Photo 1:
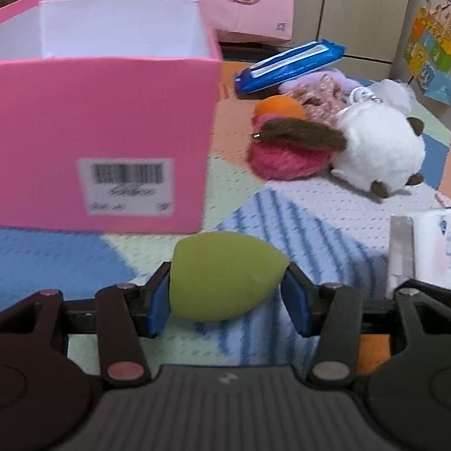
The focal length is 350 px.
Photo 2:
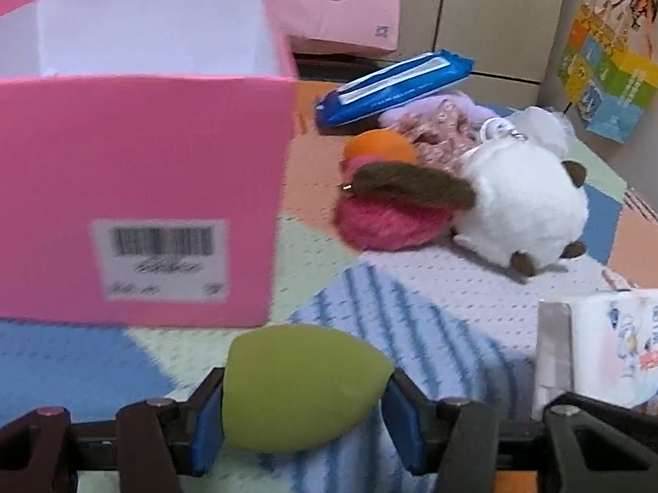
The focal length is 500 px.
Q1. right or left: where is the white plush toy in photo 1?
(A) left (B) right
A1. (B) right

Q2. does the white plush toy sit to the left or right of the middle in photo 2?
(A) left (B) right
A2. (B) right

